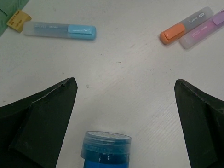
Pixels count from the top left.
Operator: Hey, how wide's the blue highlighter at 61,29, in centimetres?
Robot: 2.4 cm wide.
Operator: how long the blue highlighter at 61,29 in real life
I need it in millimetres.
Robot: About 121 mm, I think.
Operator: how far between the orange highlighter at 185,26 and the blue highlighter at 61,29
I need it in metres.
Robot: Around 0.216 m.
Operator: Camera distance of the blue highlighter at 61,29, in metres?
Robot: It's roughly 0.297 m from the lens.
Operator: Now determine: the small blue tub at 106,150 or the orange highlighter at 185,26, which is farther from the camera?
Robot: That's the orange highlighter.
